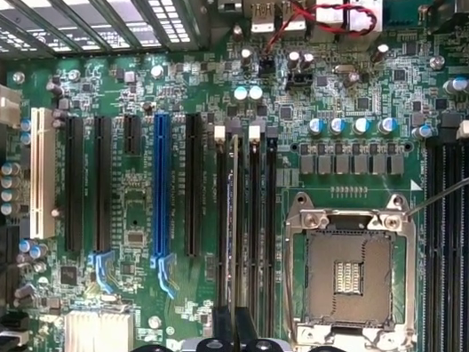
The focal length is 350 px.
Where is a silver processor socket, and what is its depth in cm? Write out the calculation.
Position in the image: (351, 275)
Edges: (283, 282), (414, 285)
Size in pixels = sqrt((414 - 283)^2 + (285 - 282)^2) = 131 px
Physical size: about 7.7 cm
Depth = focal length * physical size / size in pixels = 350 * 7.7 / 131 = 20.6 cm
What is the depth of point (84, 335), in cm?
22.8
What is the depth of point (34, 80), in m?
0.244
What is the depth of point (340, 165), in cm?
21.0
